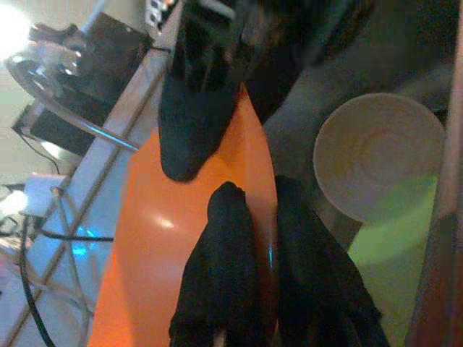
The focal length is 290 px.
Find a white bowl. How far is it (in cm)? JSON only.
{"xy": [381, 140], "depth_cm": 40.0}
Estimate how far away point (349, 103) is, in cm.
39.8
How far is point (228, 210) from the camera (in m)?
0.075
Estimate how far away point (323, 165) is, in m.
0.438
